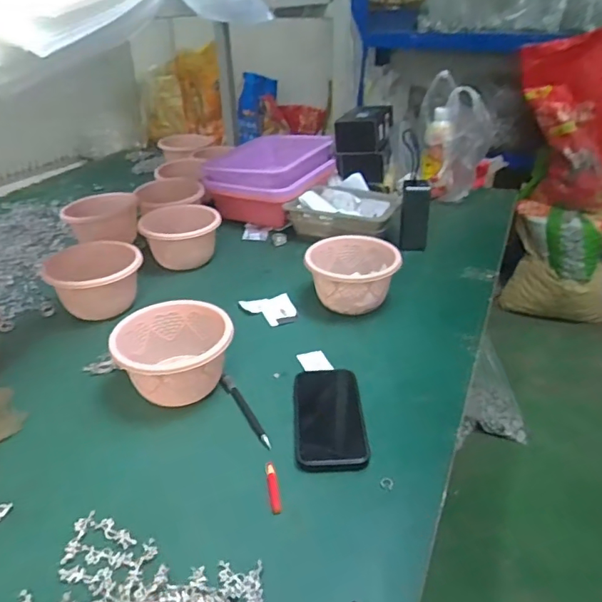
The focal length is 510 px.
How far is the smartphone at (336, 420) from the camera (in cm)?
62.4
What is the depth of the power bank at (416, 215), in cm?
98.9
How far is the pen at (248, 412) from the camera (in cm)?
64.5
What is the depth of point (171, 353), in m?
0.627
